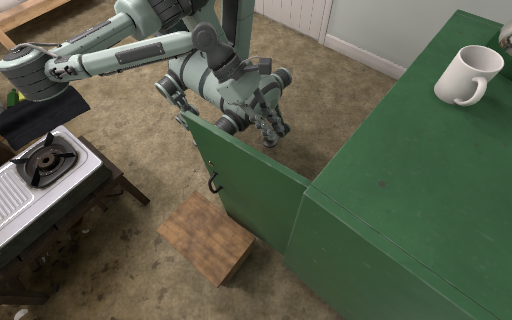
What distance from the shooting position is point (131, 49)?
468mm

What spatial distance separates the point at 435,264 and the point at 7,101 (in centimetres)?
255.0

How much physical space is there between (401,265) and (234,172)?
17.44 inches

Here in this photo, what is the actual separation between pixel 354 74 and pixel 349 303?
1.57 meters

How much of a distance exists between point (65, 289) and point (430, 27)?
7.895 feet

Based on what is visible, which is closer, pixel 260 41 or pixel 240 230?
pixel 240 230

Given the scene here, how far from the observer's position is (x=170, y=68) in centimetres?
118.5

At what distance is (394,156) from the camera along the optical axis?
19.98 inches

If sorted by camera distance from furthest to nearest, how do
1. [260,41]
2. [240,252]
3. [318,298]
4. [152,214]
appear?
[260,41]
[152,214]
[318,298]
[240,252]

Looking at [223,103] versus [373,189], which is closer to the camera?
[373,189]

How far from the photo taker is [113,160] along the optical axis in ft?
5.24

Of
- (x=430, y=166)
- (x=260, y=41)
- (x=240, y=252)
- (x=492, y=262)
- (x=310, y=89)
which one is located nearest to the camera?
(x=492, y=262)

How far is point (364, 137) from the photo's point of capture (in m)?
0.53

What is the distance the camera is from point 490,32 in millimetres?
682

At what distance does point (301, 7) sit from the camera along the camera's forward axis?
198.3cm

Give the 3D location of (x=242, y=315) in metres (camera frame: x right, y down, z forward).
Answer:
(-0.061, 0.701, 1.155)

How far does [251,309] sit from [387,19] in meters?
1.84

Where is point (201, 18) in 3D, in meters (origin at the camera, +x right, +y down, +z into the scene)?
(-0.161, -0.418, 0.757)

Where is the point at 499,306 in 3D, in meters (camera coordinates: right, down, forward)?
(0.357, 0.215, 0.376)

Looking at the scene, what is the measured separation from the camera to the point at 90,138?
1.69 meters

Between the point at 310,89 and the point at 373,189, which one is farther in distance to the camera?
the point at 310,89

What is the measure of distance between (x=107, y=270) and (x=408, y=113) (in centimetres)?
144.5

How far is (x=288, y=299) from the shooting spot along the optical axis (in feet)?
3.87
